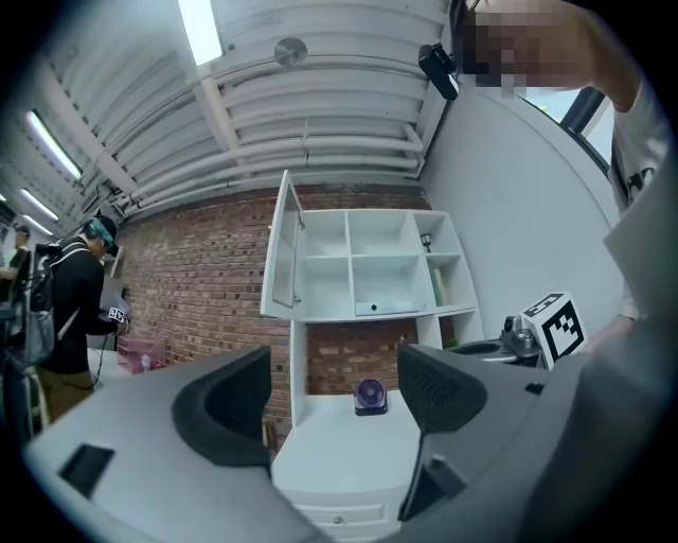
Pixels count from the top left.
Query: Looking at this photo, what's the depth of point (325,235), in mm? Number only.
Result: 1173
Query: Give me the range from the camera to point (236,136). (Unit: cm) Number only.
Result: 119.7
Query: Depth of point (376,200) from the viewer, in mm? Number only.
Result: 1445
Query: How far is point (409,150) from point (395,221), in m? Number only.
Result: 0.686
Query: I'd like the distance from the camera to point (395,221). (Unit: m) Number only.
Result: 1.060
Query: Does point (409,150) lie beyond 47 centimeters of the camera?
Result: yes
